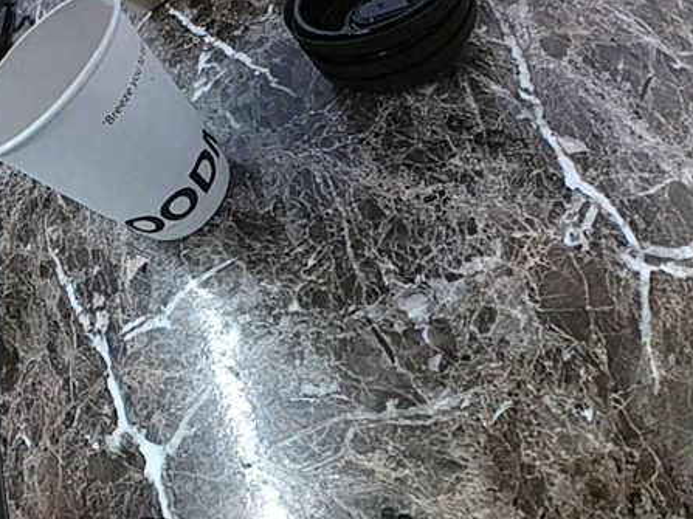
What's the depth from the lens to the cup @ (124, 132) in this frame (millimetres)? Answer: roughly 189 millimeters
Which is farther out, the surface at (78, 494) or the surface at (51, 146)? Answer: the surface at (78, 494)
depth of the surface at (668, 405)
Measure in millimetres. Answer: roughly 159 millimeters
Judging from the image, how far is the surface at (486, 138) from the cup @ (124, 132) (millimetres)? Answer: roughly 151 millimeters
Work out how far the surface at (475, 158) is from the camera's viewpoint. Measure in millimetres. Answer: roughly 223 millimeters
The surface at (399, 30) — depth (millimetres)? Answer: roughly 204 millimeters
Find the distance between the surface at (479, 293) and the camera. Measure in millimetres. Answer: roughly 199 millimeters
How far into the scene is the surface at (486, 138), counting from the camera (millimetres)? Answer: roughly 225 millimeters
